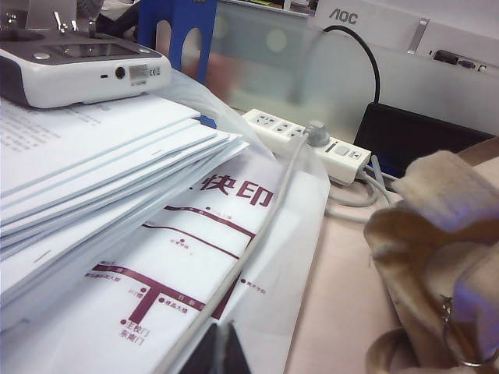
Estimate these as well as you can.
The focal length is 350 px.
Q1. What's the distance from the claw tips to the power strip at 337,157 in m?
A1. 0.401

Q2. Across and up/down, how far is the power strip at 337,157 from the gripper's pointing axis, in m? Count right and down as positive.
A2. [0.113, 0.113]

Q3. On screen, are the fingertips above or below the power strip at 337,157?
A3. below

